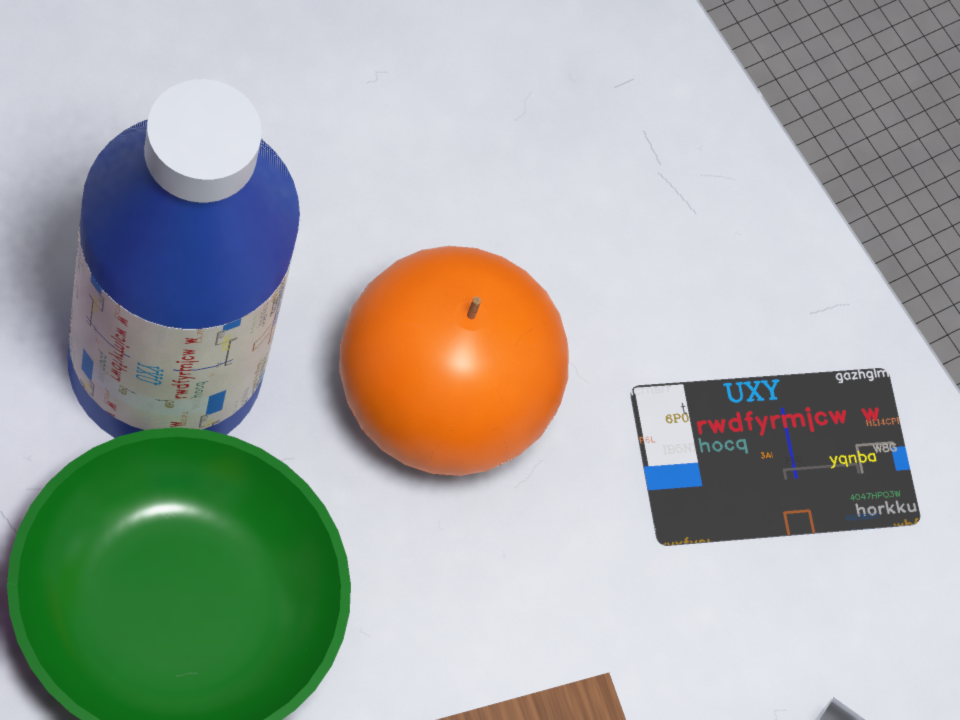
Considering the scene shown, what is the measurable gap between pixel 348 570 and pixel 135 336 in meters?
0.099

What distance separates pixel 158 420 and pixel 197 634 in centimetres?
6.4

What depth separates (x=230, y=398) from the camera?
2.893 ft

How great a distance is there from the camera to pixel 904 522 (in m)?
0.934

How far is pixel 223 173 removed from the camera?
77.8 centimetres

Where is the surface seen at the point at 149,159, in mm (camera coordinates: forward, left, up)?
(785, 87, 53)

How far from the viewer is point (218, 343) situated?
0.837m

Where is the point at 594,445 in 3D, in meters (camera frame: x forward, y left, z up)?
(0.928, -0.036, -0.027)

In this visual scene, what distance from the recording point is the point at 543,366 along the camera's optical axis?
0.876 metres

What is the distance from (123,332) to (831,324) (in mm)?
246

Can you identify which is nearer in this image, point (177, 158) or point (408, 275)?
point (177, 158)

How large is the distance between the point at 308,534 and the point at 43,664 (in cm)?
8.9

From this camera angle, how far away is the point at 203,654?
2.871ft

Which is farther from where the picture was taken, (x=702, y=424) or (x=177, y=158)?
(x=702, y=424)

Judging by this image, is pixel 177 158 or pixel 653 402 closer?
pixel 177 158

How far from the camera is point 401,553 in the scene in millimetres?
903

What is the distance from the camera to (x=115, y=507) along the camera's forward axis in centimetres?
88.6
